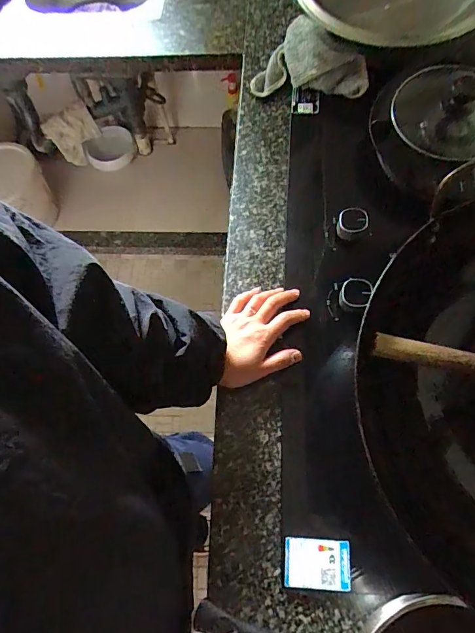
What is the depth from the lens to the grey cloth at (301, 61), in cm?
71.2
